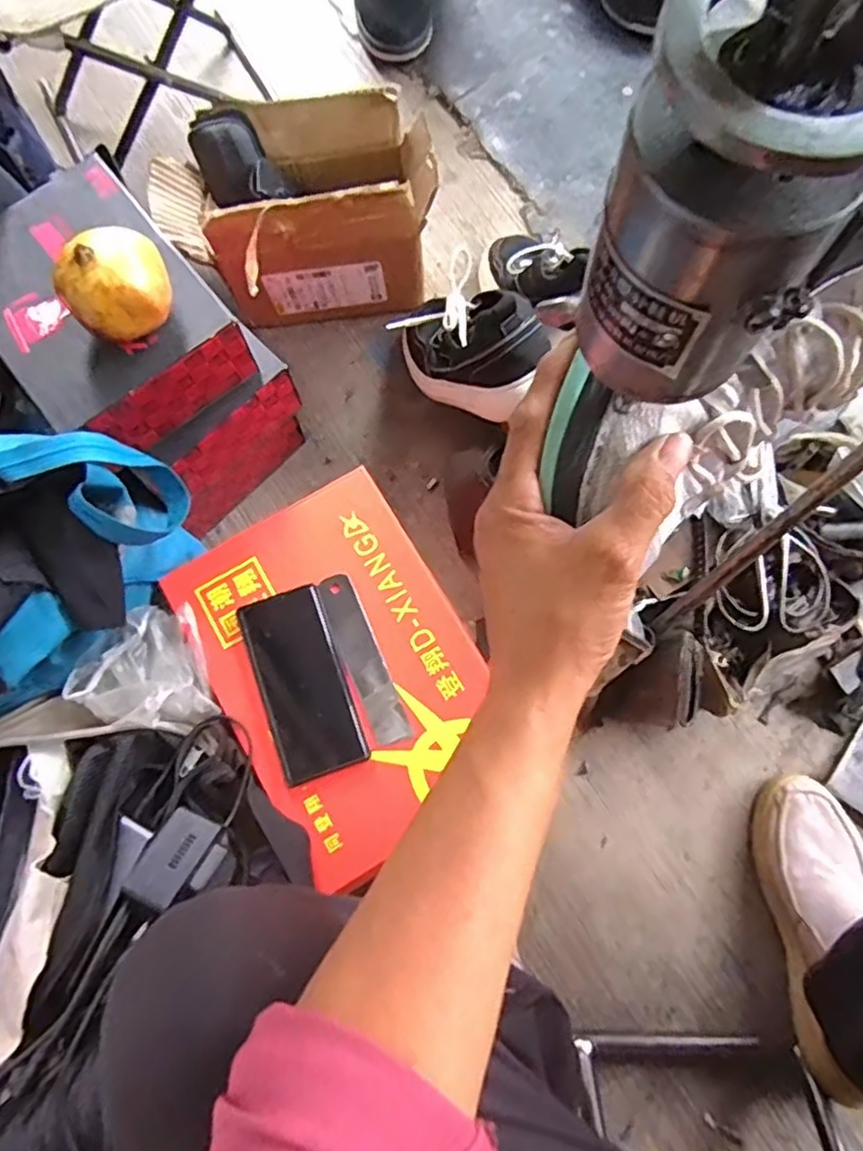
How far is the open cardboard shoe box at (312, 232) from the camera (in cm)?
74.9
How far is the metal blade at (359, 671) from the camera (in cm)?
61.3
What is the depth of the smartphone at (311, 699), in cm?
60.2
